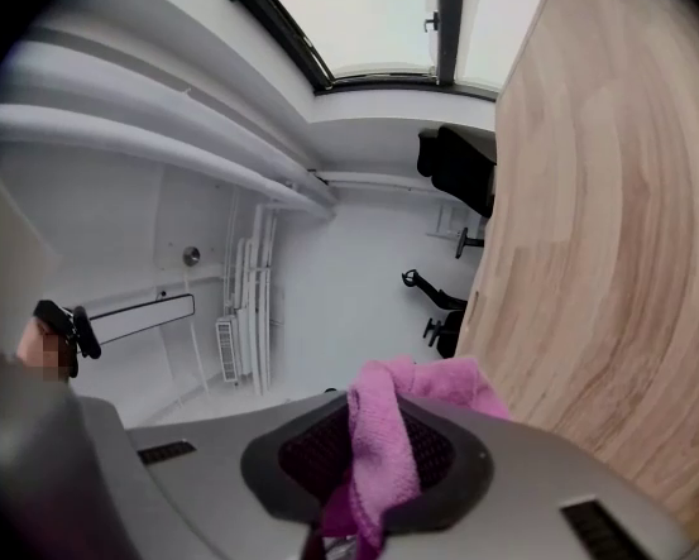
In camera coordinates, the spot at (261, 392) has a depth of 2.5 meters.
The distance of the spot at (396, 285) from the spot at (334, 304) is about 0.8 meters.
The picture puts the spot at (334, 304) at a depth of 2.4 meters.
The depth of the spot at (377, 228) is 2.1 meters.
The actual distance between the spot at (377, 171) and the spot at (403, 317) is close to 1.6 meters.
